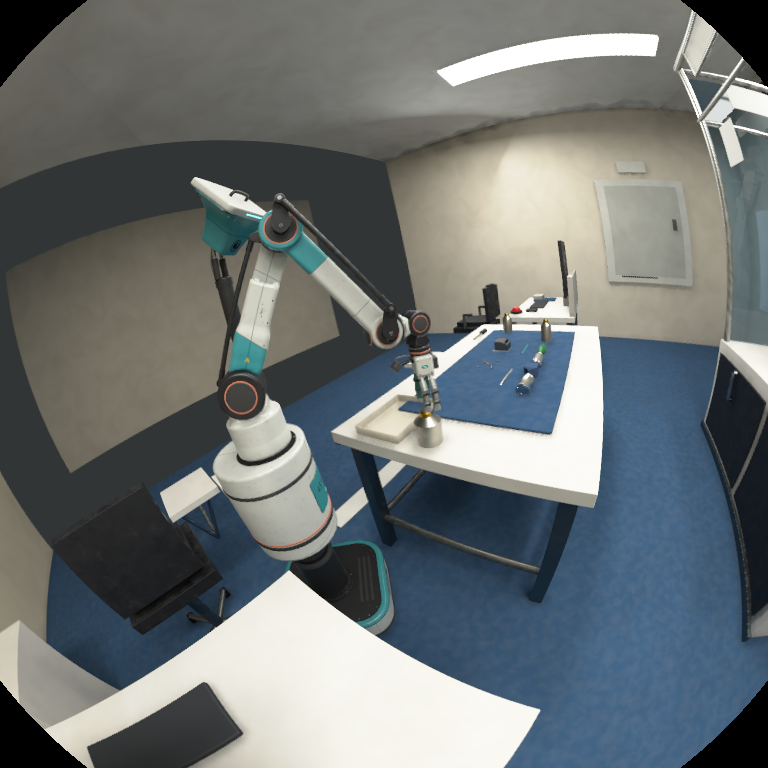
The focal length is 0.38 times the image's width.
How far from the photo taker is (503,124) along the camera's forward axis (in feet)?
9.720

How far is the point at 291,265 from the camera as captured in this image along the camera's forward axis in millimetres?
6008

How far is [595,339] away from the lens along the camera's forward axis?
4.852 feet

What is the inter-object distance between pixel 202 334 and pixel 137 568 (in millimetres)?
5115

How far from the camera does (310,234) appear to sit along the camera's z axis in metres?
6.270

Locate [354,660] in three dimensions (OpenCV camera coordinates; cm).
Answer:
(-5.2, 48.9, 35.1)

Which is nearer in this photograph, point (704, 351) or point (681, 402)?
point (681, 402)

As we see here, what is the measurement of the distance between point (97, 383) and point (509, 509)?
573.6cm

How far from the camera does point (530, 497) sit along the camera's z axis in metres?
1.447

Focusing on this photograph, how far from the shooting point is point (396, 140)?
3536mm

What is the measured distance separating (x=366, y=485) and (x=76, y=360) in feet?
17.085

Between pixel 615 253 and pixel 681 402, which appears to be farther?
pixel 615 253

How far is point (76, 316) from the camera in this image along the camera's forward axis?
2.738m

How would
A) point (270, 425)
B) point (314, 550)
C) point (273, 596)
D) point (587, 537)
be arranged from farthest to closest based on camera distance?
point (587, 537) → point (314, 550) → point (270, 425) → point (273, 596)

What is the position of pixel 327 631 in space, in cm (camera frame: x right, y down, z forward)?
(-10.9, 47.6, 41.4)

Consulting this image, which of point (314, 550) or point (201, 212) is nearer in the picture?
point (314, 550)

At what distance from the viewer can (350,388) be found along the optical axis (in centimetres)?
366.3

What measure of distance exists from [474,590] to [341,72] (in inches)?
159.67

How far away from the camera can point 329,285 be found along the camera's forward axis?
0.680 m

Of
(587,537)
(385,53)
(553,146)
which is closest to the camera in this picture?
(587,537)

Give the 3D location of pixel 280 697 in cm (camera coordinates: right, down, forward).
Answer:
(-18.1, 54.7, 27.3)

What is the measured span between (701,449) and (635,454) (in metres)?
0.615

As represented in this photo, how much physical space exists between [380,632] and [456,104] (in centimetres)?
499.0
